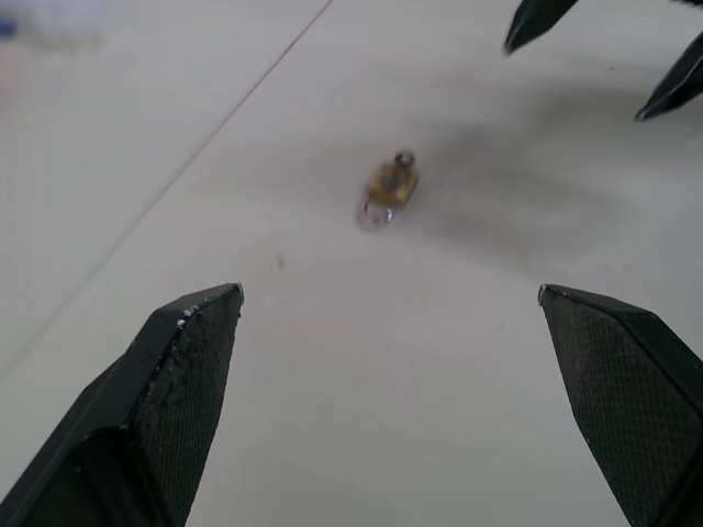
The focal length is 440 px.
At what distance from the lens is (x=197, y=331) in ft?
0.248

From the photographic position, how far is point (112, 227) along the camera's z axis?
9.69 inches

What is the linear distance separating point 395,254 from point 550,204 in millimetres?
83

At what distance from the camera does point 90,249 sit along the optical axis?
0.239 metres

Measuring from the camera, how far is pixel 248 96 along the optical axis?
0.295 meters

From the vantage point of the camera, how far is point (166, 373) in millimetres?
64

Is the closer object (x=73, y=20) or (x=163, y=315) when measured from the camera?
(x=163, y=315)

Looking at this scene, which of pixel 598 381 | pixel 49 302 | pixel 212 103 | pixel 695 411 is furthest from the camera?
pixel 212 103

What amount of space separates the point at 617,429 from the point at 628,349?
14mm

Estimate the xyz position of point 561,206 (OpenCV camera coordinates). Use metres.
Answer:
(0.106, -0.029, 0.217)

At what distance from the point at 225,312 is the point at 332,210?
147 mm

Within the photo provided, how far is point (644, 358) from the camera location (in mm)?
67

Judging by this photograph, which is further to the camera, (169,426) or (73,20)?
(73,20)

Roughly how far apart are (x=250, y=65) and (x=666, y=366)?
0.320m

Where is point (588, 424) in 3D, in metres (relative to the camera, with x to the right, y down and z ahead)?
(0.045, 0.031, 0.082)

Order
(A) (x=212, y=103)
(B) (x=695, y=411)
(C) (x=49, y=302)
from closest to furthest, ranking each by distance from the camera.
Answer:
(B) (x=695, y=411) < (C) (x=49, y=302) < (A) (x=212, y=103)

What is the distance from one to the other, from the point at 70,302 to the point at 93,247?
35mm

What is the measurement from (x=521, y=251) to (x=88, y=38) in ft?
1.225

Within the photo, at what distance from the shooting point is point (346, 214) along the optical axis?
0.231 metres

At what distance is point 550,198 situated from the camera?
220mm

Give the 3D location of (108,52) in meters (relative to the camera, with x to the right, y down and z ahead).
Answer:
(-0.194, -0.170, 0.342)

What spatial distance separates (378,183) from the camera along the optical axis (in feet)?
0.780

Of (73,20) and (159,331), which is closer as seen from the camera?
(159,331)
